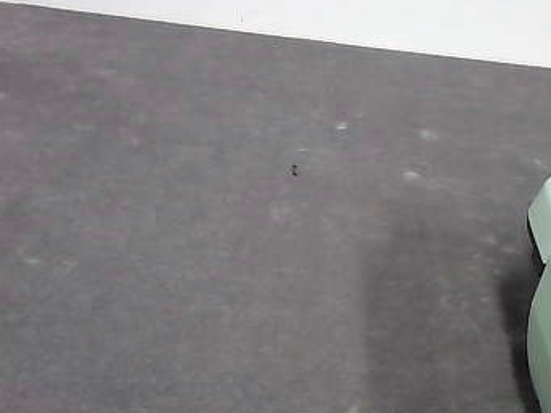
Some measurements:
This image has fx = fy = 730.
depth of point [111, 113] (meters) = 0.524
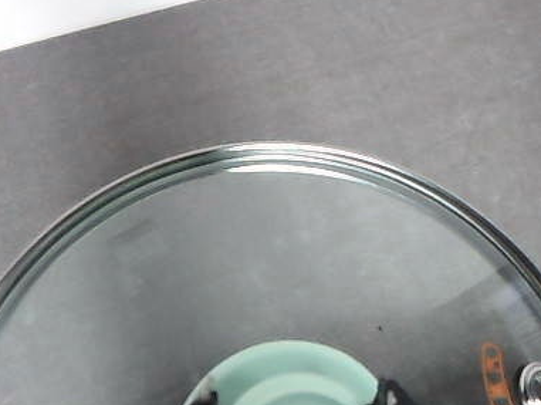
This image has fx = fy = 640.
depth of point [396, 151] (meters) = 0.472
